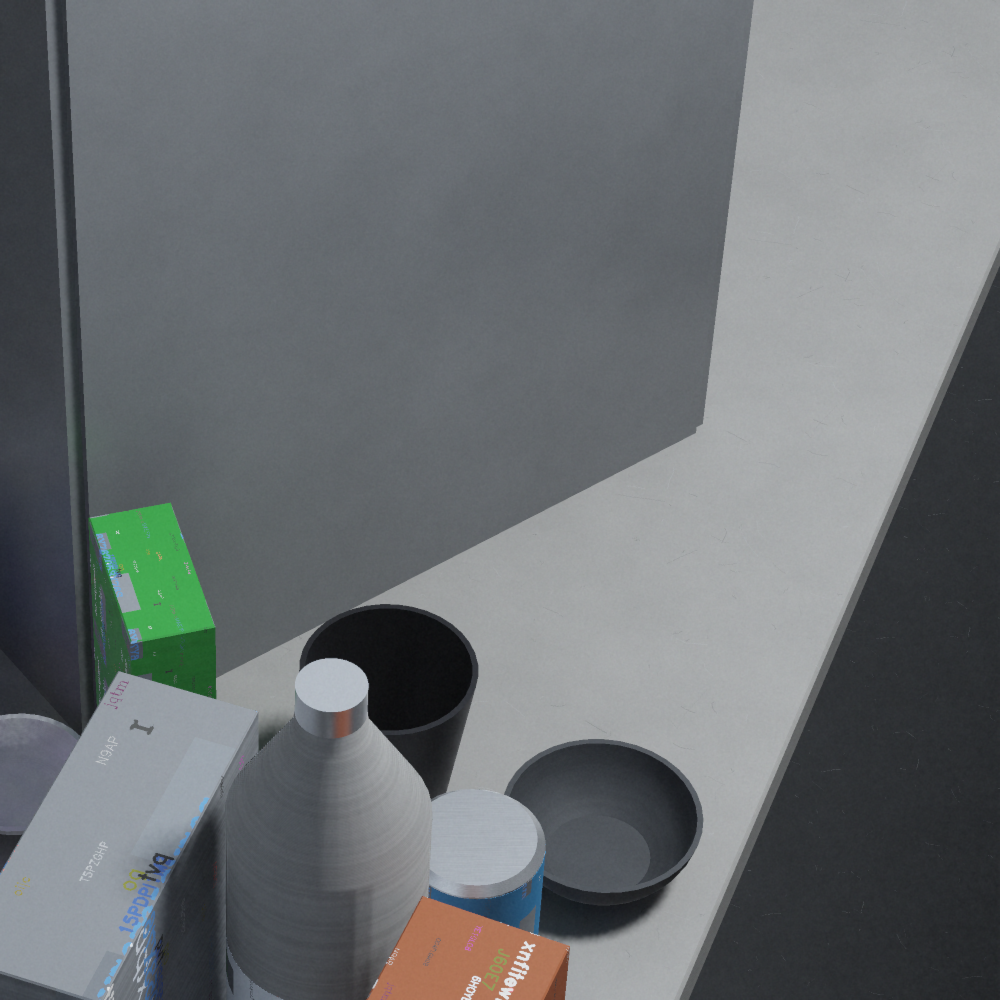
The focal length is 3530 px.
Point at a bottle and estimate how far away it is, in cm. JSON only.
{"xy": [322, 849], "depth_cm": 146.0}
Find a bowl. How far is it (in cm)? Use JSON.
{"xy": [609, 819], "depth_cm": 180.2}
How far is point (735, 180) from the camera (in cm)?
218.6
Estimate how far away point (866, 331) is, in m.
2.090
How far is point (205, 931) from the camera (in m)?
1.575
